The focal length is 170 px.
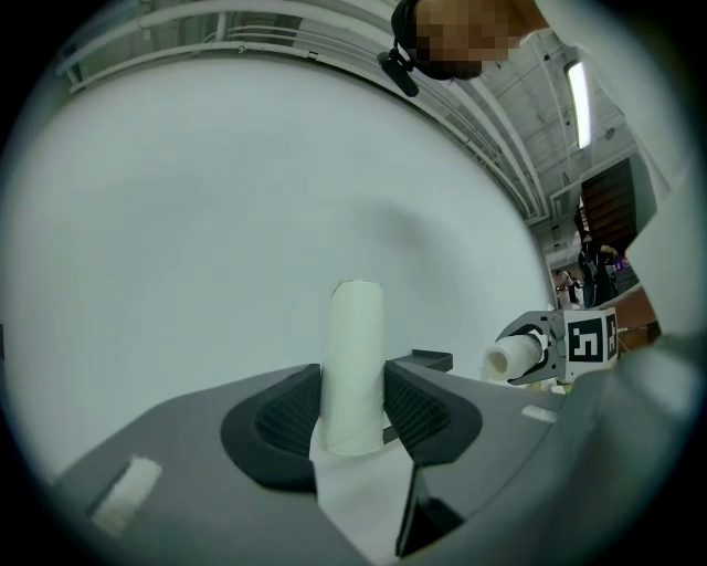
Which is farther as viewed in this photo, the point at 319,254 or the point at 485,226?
the point at 485,226

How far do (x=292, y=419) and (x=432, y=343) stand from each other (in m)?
0.317

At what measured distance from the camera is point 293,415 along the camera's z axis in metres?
0.069

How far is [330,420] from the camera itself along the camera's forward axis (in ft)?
0.282

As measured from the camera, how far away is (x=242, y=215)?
220 millimetres

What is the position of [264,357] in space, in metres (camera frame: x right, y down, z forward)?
(-0.114, 0.098, 0.189)

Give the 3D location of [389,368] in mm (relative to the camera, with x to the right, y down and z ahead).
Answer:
(23, 56, 98)

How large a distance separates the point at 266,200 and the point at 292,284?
15.0cm

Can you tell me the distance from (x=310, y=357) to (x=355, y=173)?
38.8cm

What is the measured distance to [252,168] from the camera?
0.244 m

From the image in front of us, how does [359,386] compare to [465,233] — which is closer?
[359,386]

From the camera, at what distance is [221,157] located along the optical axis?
221mm

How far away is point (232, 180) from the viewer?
22.3cm

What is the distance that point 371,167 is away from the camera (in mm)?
385

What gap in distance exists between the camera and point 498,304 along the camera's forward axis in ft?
1.691

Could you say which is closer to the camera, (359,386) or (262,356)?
(359,386)

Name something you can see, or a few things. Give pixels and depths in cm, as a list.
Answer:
- slim off-white paper tube (356, 353): 10.1 cm

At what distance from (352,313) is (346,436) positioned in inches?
3.08
